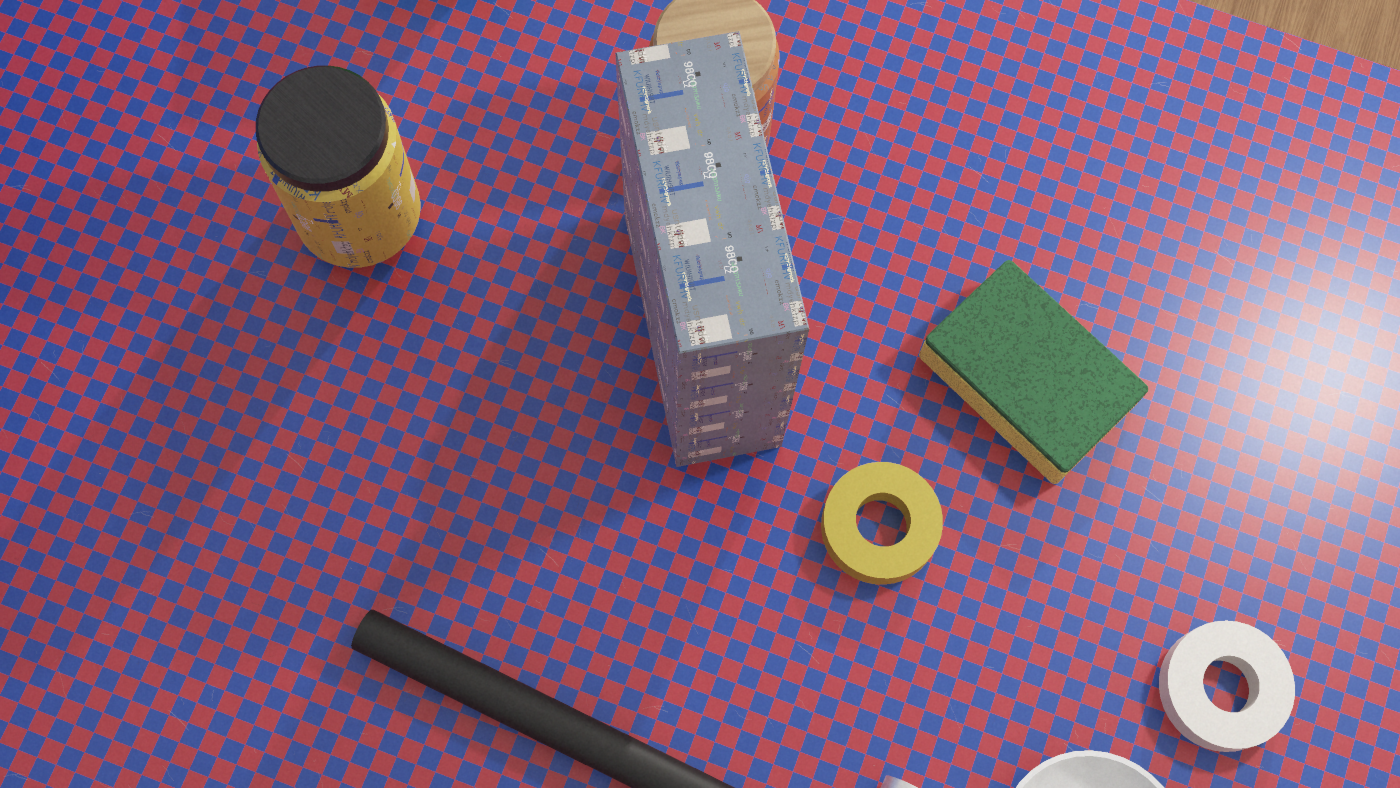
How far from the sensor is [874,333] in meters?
1.063

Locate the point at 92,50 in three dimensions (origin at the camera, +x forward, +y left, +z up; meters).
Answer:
(1.109, 0.385, 0.218)

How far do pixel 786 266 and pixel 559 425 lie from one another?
24.7cm

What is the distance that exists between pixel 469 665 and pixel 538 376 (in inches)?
7.13

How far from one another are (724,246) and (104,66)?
0.486 metres

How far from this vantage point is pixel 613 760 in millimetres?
961

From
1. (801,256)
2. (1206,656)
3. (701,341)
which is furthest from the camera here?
(801,256)

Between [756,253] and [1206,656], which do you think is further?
[1206,656]

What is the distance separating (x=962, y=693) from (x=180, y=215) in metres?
0.553

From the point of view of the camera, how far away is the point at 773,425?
990 mm

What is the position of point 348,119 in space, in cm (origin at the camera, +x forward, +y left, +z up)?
(96.0, 19.3, 15.1)

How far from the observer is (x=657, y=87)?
0.872 metres

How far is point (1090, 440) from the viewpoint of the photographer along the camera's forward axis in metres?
1.010

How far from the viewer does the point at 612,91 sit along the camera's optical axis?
110.7 centimetres

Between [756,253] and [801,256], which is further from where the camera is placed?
[801,256]

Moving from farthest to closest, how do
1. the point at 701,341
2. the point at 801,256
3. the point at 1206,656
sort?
the point at 801,256, the point at 1206,656, the point at 701,341

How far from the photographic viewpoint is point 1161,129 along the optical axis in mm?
1106

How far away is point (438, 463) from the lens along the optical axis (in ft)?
3.392

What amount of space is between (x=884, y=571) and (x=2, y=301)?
55.4 centimetres

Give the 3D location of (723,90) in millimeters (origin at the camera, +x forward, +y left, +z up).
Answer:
(872, -12, 151)

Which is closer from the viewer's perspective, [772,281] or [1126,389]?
[772,281]

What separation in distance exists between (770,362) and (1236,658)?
33.8cm

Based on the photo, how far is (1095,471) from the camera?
1.040m
